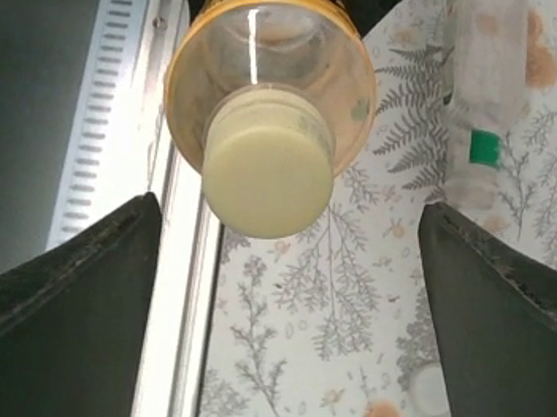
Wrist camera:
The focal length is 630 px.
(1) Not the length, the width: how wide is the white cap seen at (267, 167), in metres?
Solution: around 0.028 metres
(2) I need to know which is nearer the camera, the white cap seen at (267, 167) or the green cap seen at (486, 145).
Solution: the white cap
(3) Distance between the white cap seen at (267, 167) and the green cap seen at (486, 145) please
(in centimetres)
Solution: around 37.6 centimetres
